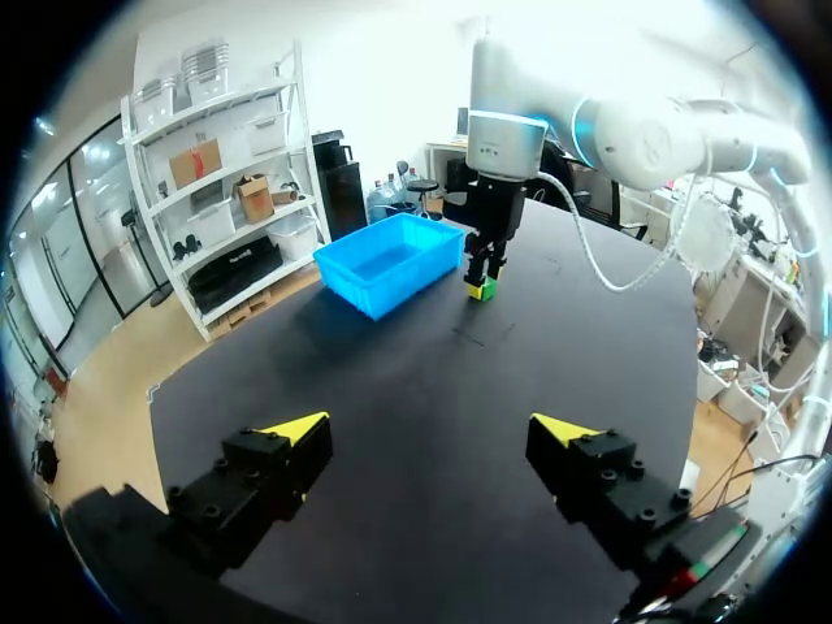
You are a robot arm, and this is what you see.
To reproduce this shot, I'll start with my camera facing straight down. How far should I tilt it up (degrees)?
About 50 deg

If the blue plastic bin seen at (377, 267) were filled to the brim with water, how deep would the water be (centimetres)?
About 6.6 centimeters

